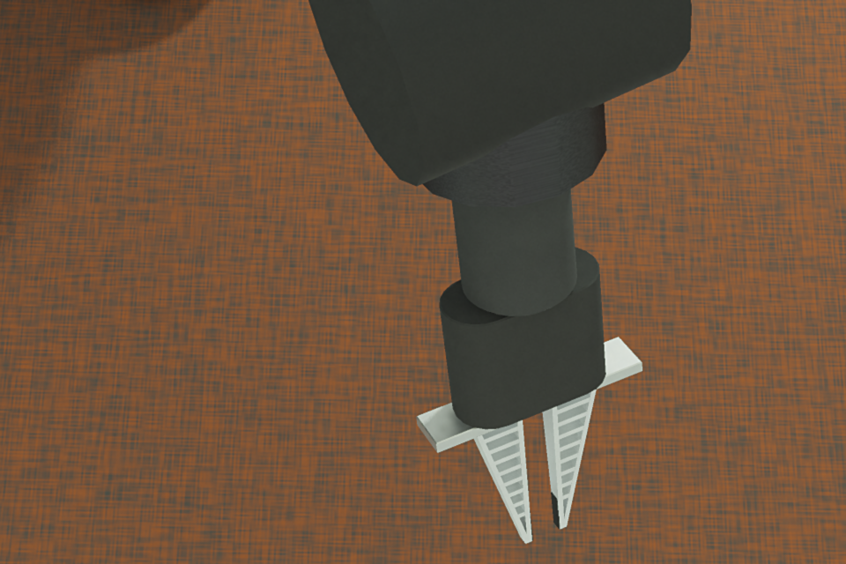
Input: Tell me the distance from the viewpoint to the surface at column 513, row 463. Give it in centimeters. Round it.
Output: ~89cm
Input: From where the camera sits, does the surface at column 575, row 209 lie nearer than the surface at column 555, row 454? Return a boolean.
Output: False
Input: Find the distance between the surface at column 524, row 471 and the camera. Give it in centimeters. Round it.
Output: ~89cm
